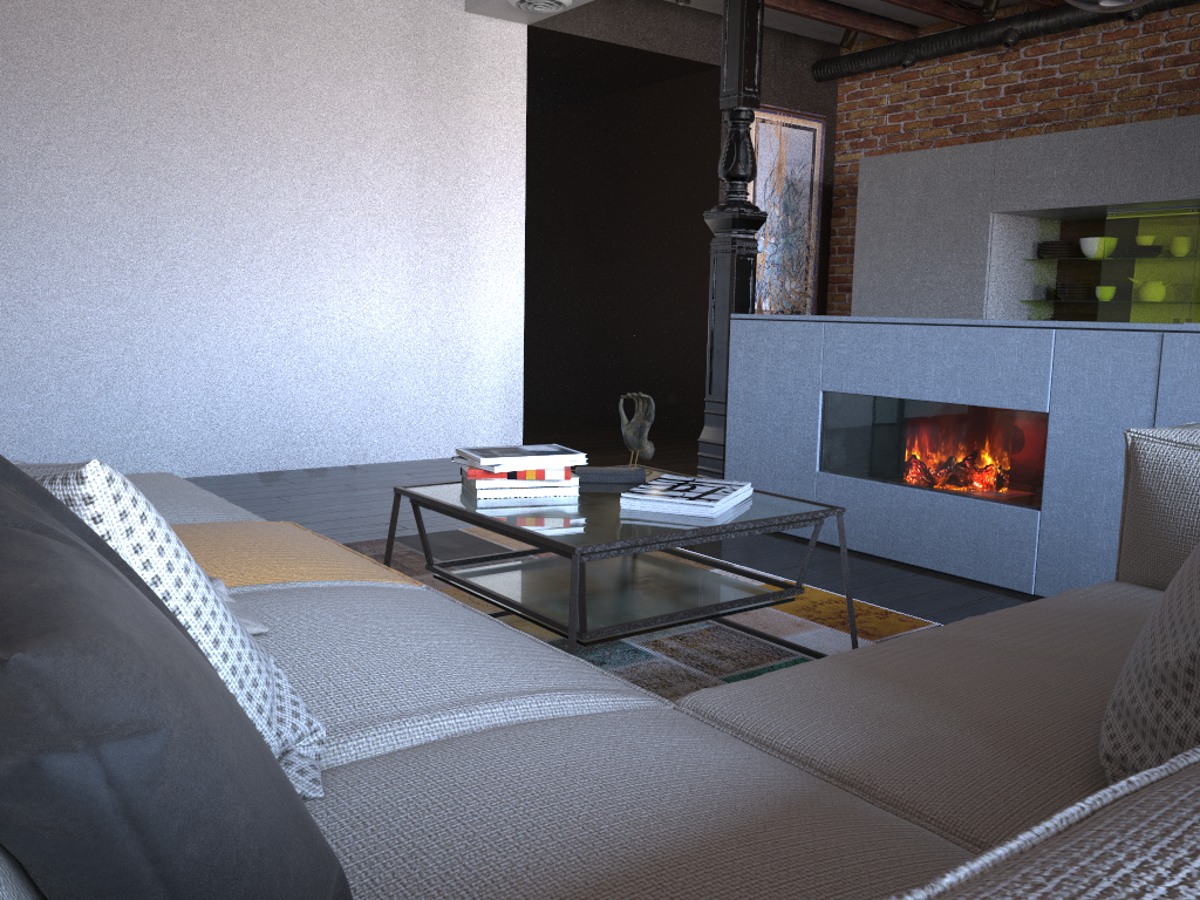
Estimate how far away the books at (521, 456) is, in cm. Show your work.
Edge pixels: (464, 459), (584, 453)
True span ≈ 29.2 cm
Span in the image = √((584 - 464)² + (459 - 453)²) = 120 px
Focal length ≈ 1040 px
Distance = focal length × true span / span in the image = 1040 × 29.2 / 120 = 253.1 cm
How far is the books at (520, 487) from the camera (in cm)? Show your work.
Edge pixels: (466, 489), (579, 487)
True span ≈ 27.4 cm
Span in the image = √((579 - 466)² + (489 - 487)²) = 113 px
Distance = focal length × true span / span in the image = 1040 × 27.4 / 113 = 252.2 cm
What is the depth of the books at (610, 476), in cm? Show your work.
Edge pixels: (573, 472), (646, 474)
True span ≈ 19.0 cm
Span in the image = √((646 - 573)² + (474 - 472)²) = 73 px
Distance = focal length × true span / span in the image = 1040 × 19.0 / 73 = 270.7 cm
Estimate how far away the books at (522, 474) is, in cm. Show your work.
Edge pixels: (461, 473), (571, 473)
True span ≈ 26.4 cm
Span in the image = 571 - 461 = 110 px
Distance = focal length × true span / span in the image = 1040 × 26.4 / 110 = 249.6 cm
